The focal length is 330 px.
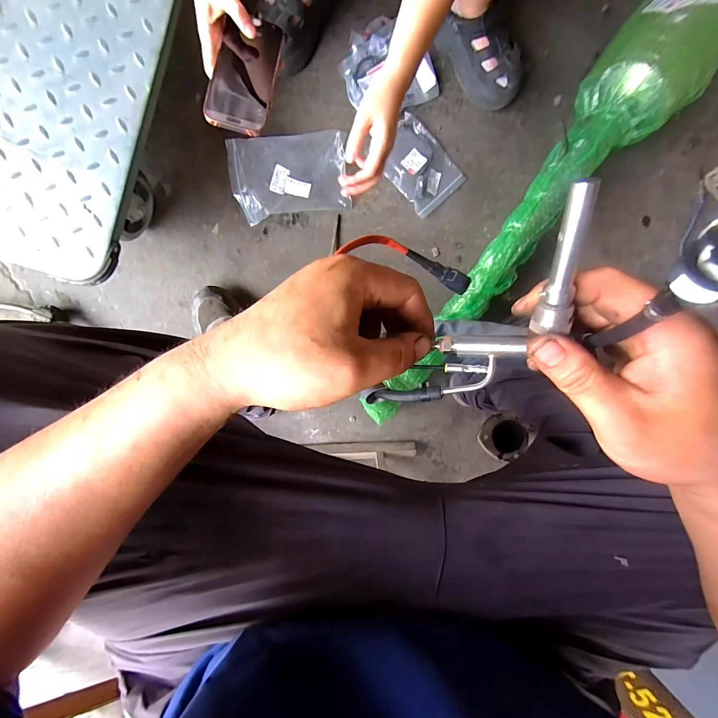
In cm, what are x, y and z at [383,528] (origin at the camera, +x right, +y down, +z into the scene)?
(1.9, 13.5, 26.4)

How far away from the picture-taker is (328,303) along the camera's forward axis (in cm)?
17.8

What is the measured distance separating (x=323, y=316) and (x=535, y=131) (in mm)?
866

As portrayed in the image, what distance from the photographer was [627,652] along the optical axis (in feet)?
0.974

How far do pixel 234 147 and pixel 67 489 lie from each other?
26.67 inches

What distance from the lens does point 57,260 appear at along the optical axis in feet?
1.575

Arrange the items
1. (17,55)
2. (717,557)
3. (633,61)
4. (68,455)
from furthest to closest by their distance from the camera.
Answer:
1. (633,61)
2. (17,55)
3. (717,557)
4. (68,455)

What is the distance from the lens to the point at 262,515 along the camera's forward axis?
0.254 m

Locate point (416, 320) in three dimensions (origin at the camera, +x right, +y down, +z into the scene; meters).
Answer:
(0.040, -0.026, 0.227)

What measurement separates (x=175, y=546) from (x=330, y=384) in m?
0.185

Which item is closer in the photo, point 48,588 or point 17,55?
point 48,588

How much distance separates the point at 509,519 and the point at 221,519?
0.752ft

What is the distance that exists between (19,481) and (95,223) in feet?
1.563

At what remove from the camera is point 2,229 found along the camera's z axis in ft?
1.542

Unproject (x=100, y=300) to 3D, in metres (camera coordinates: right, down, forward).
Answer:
(-0.514, -0.117, 0.660)

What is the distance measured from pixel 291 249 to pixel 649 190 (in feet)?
2.826

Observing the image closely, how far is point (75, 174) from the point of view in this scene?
479 mm

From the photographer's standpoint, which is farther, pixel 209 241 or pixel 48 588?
pixel 209 241

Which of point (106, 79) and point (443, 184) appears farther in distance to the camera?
point (443, 184)

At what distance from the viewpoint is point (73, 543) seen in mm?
168

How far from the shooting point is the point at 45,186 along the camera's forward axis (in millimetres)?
475

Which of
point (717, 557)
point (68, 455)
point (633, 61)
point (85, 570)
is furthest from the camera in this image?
point (633, 61)

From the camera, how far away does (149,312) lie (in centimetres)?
67.8
